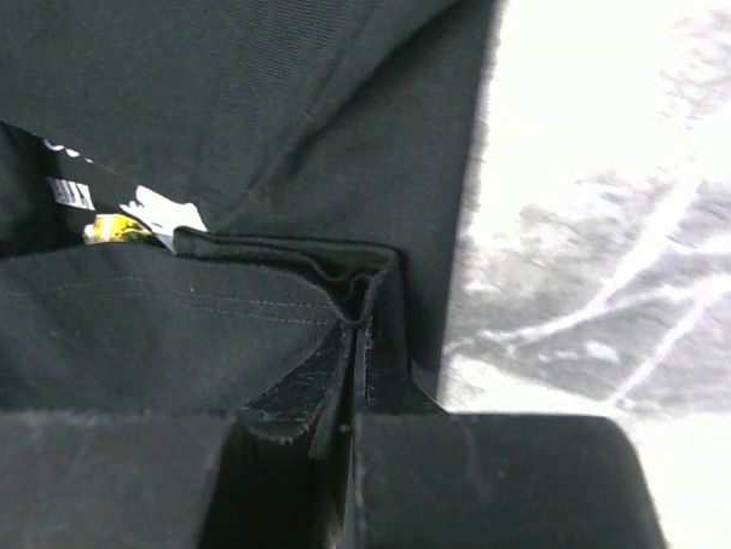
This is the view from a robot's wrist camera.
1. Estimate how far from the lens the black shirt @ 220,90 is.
12.9 cm
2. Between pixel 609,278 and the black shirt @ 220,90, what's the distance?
11.5 cm
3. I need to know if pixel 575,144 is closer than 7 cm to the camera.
No
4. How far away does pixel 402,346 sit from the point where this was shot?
14.8 cm
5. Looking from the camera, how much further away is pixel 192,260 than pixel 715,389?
3.9 cm
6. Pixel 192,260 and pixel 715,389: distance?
16.0 cm
